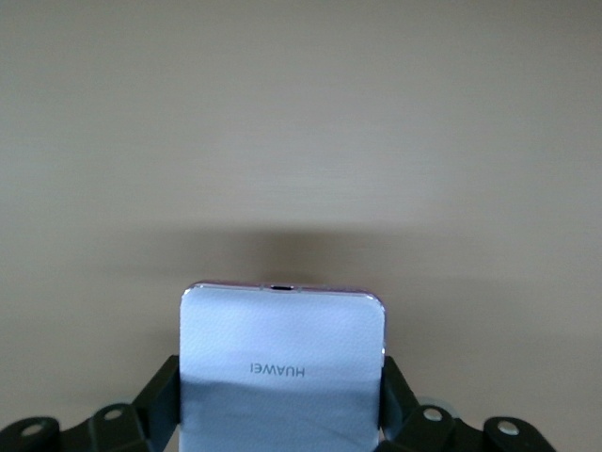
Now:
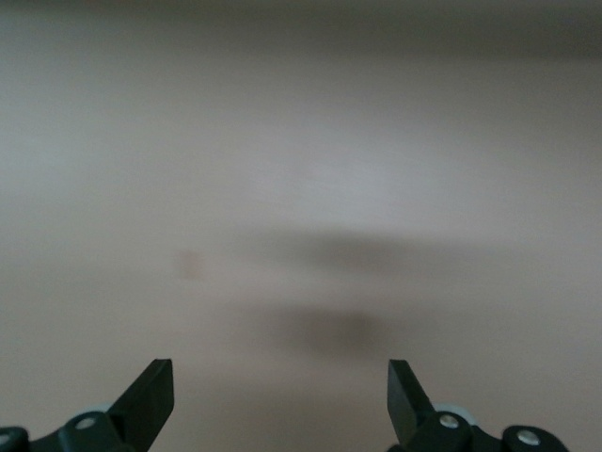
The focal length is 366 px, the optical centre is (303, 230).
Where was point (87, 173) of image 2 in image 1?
[179, 136]
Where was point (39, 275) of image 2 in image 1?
[94, 320]
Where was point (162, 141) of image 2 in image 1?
[322, 72]
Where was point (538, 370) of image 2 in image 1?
out of view
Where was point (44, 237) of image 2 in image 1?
[101, 254]
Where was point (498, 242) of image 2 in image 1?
out of view
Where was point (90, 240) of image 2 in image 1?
[191, 252]
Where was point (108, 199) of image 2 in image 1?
[223, 177]
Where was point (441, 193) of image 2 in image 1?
out of view
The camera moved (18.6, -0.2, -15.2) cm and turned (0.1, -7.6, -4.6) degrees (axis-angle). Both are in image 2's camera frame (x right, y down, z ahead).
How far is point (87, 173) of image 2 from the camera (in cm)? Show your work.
Same point in image 1: (179, 136)
Lens distortion: small
Corrected for the turn = (179, 136) rotated by (-0.1, 7.6, 4.6) degrees = (239, 132)
Disparity in x = 239 - 87 = 152 px
Pixels from centre = 239 - 303 = -64 px
Depth = (focal length * move right - pixels from centre * move ahead) / disparity = (366 * 18.6 - (-64) * (-15.2)) / 152 = (6807.6 - 972.8) / 152 = 5834.8 / 152 = 38.4 cm
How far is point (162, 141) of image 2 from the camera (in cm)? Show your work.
Same point in image 1: (322, 72)
Lens distortion: small
Corrected for the turn = (322, 72) rotated by (-0.1, 7.6, 4.6) degrees = (384, 74)
Disparity in x = 384 - 162 = 222 px
Pixels from centre = 384 - 303 = 81 px
Depth = (focal length * move right - pixels from centre * move ahead) / disparity = (366 * 18.6 - 81 * (-15.2)) / 222 = (6807.6 - (-1231.2)) / 222 = 8038.8 / 222 = 36.2 cm
